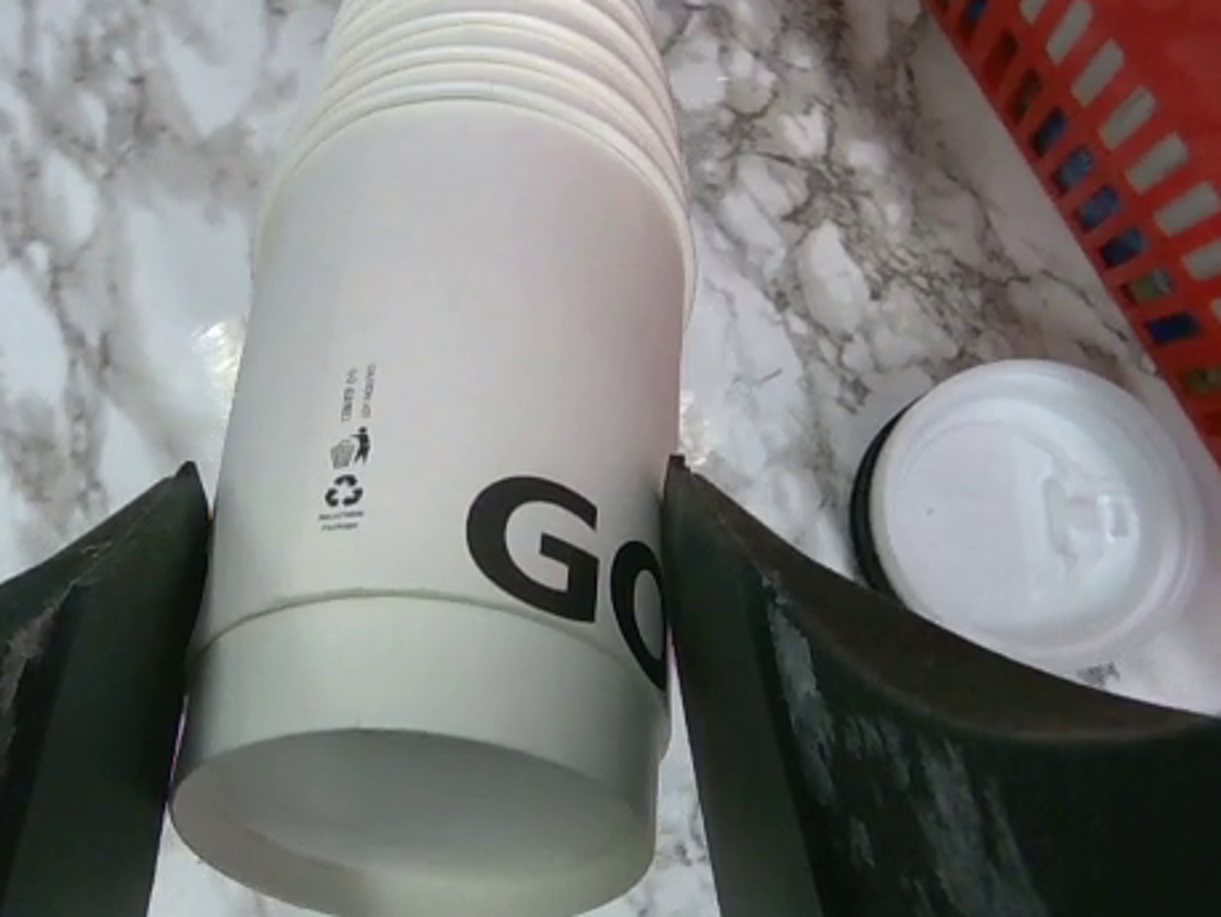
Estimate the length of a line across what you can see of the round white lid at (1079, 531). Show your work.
Real size ≈ 9.5 cm
Endpoints: (889, 435), (1189, 586)
Size in pixels = √((1189 − 889)² + (586 − 435)²) = 336 px
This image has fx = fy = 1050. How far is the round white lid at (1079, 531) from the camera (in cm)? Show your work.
Distance = focal length × real size ÷ size in pixels = 1050 × 9.5 ÷ 336 = 29.7 cm
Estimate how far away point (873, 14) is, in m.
0.393
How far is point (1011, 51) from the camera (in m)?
0.334
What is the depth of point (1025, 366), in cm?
32.0
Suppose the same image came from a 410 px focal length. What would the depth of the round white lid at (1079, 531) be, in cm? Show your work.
Distance = focal length × real size ÷ size in pixels = 410 × 9.5 ÷ 336 = 11.6 cm
